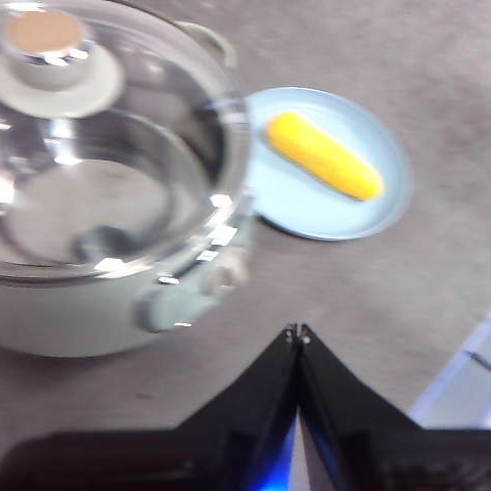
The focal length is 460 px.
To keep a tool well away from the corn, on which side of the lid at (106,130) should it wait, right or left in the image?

Left.

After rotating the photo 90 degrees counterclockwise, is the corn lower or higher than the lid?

Higher.

